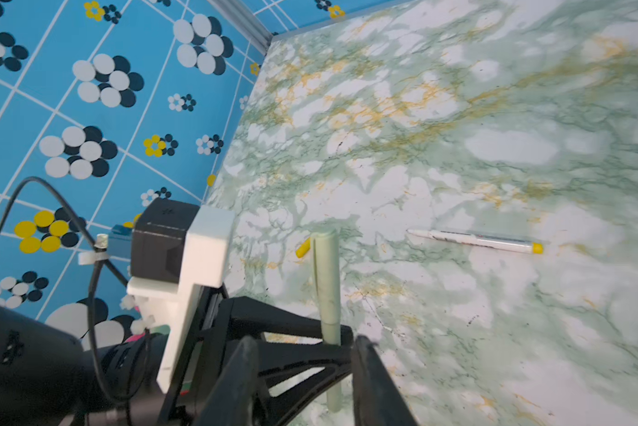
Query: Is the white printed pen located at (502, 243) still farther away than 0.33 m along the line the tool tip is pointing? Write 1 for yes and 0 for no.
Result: 0
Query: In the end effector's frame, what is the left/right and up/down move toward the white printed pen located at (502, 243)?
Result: Move the gripper 20.0 cm right and 9.9 cm down.
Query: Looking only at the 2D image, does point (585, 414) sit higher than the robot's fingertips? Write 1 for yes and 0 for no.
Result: 0.
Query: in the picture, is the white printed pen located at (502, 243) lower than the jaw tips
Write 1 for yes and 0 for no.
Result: 0.
